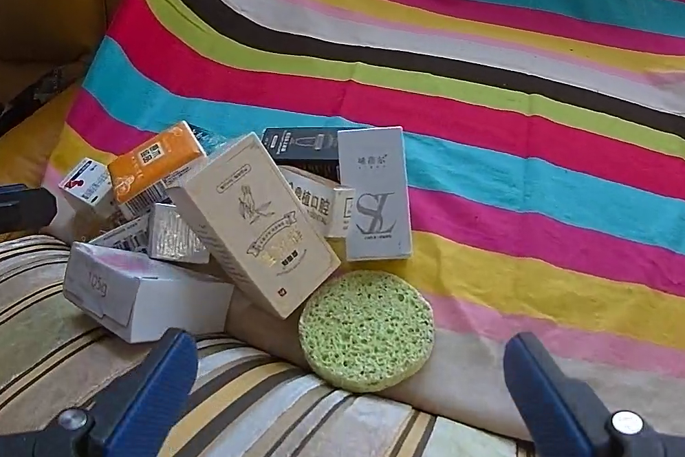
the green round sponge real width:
3.1 inches.
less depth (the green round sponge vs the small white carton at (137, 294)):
The small white carton.
